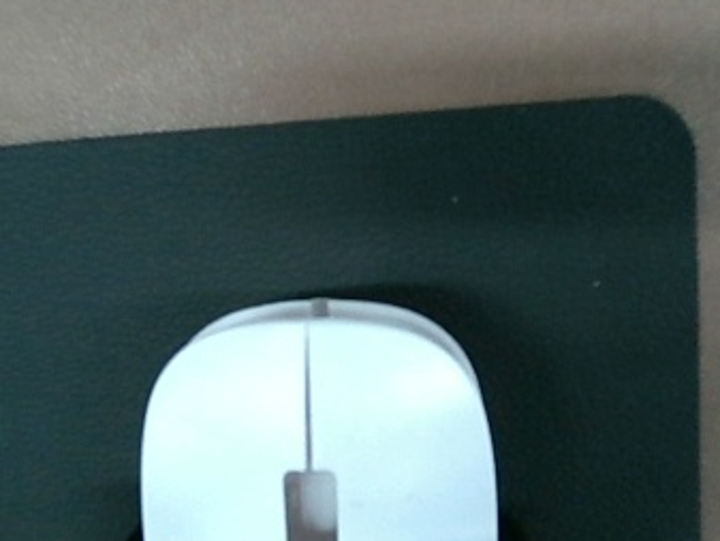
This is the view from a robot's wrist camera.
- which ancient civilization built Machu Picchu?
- Machu Picchu was built by the Inca in the 15th century.
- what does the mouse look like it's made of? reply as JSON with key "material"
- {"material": "plastic"}
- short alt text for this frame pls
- White computer mouse on a dark mat
- how far apart the spot at pixel (680, 56) and the mouse @ (310, 522)
A rough figure will do.
- about 0.10 m
- What's the depth to the mouse @ (310, 522)? A rough figure will do.
- about 0.13 m
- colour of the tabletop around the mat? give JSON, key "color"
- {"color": "brown"}
